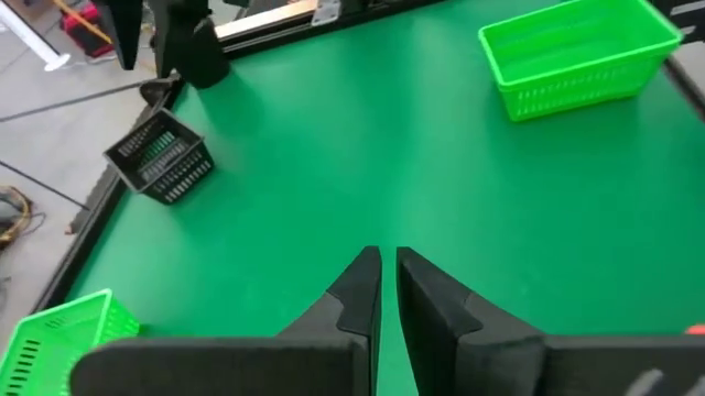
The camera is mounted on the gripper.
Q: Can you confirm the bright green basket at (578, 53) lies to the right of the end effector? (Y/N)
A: Y
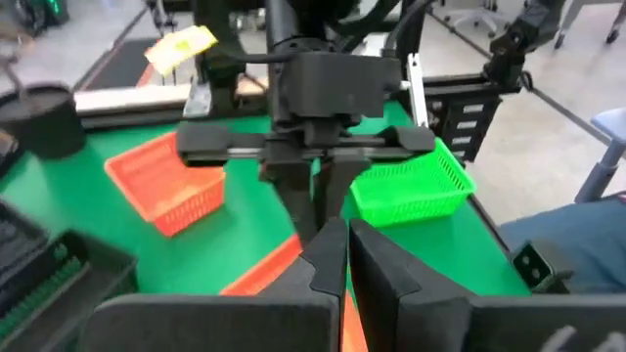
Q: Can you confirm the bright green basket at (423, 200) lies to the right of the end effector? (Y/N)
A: Y
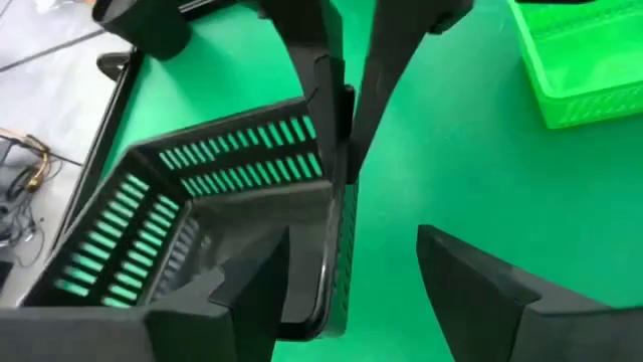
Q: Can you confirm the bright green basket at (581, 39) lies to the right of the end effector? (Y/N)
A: Y
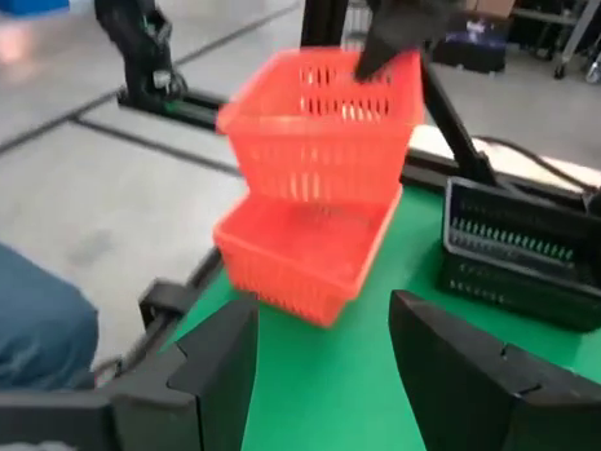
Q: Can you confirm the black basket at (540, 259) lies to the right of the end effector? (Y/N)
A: Y
